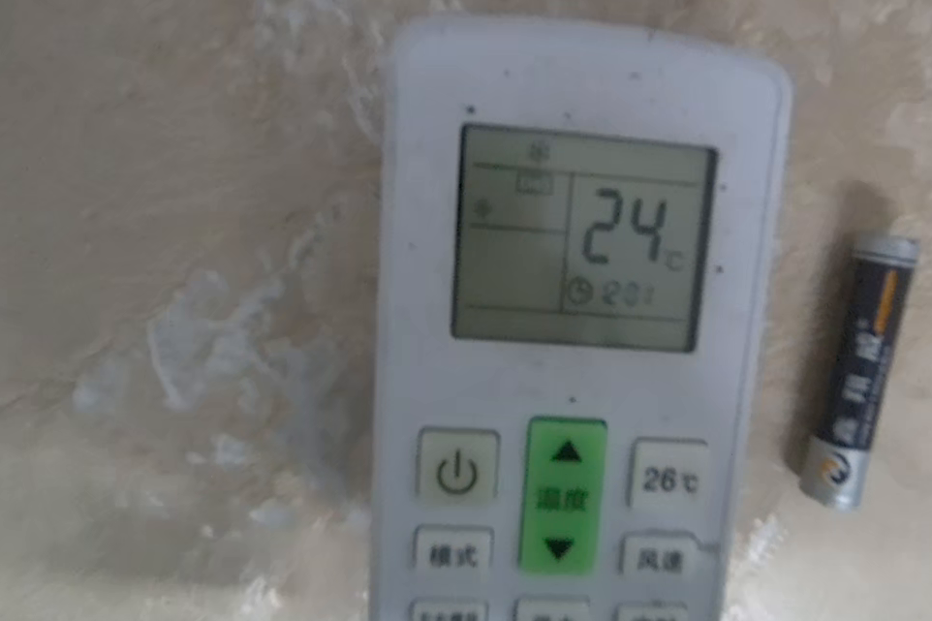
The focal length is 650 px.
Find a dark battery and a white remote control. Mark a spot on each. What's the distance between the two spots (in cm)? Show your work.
Dark battery: at (881, 251), depth ≈ 10.2 cm
White remote control: at (583, 146), depth ≈ 8.7 cm
Difference in the image plane ≈ 4.9 cm
Depth difference = 10.2 − 8.7 = 1.5 cm
Distance = √(difference in the image plane² + depth difference²) = √(4.9² + 1.5²) = 5.1 cm
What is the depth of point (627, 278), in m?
0.091
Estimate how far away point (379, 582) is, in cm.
9.4
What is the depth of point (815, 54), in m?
0.103
